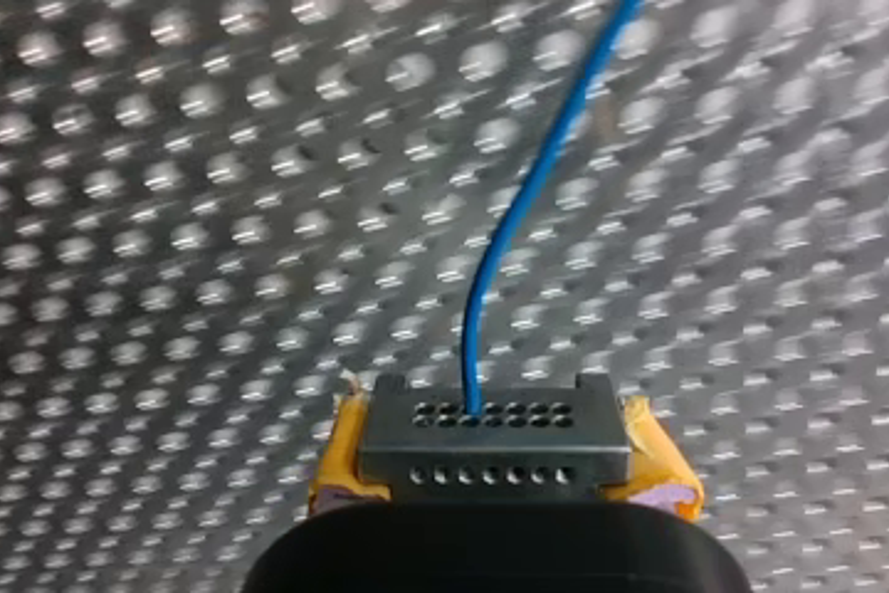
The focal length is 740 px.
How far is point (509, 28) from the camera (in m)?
0.192
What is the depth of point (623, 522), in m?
0.082
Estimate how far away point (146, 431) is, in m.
0.276
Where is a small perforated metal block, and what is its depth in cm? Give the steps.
Location: (539, 450)
Edges: (364, 437), (626, 437)
Apparent size = 626 − 364 = 262 px
Real size ≈ 4.0 cm
Distance = focal length × real size ÷ apparent size = 740 × 4.0 ÷ 262 = 11.3 cm
